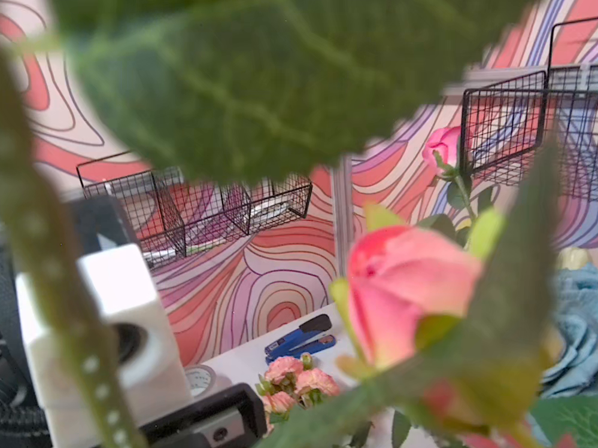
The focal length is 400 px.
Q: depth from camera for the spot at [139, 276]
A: 4 inches
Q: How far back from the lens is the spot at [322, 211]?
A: 38 inches
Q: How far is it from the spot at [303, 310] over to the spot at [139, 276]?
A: 36 inches
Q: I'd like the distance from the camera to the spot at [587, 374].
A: 8 inches
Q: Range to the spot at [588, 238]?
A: 23 inches
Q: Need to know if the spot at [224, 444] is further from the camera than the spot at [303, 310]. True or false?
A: false
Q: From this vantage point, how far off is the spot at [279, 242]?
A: 36 inches
